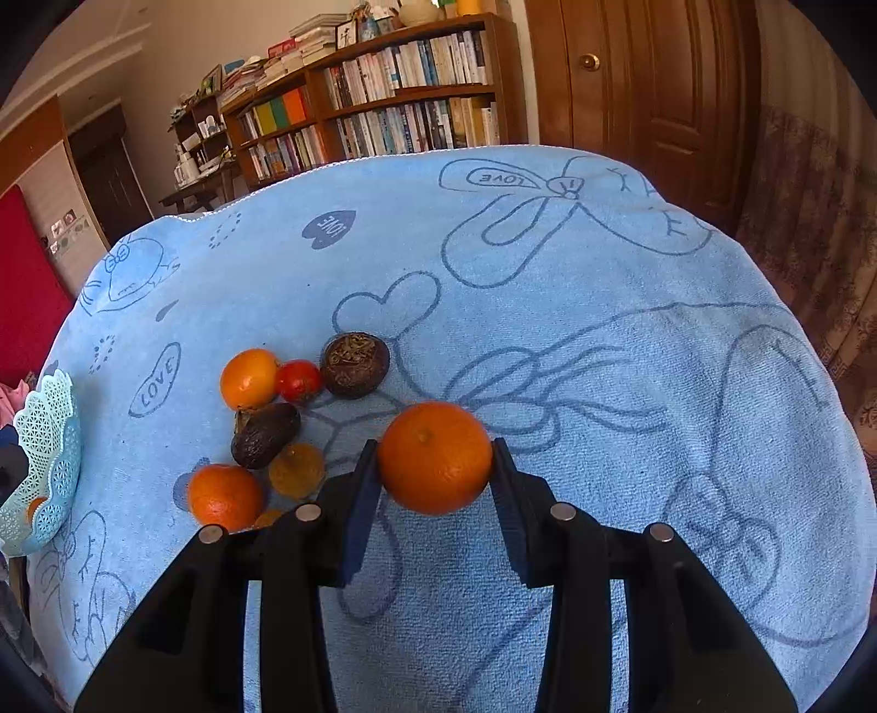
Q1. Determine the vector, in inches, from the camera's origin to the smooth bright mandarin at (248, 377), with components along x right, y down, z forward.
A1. -4.2, 0.4, 6.8

